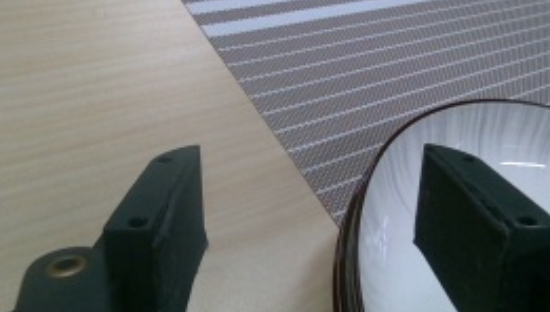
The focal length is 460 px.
Depth-wise, the spot at pixel x=523, y=98 or the spot at pixel x=475, y=144: which comes first? -> spot at pixel x=475, y=144
Depth-wise, the spot at pixel x=11, y=154 or the spot at pixel x=546, y=239: which comes first? -> spot at pixel x=546, y=239
Depth-wise, the spot at pixel x=393, y=45 or the spot at pixel x=361, y=106: which comes first? -> spot at pixel x=361, y=106
Less than 0.18 m between the lens and the spot at pixel x=399, y=100? -> no
Estimate the distance that separates the spot at pixel x=523, y=98 and the spot at pixel x=11, y=154. Report lengths in meters. Just the number. -> 0.287
How far off is the spot at pixel x=546, y=239 from the spot at pixel x=361, y=106, in meters? Just the number. -> 0.183
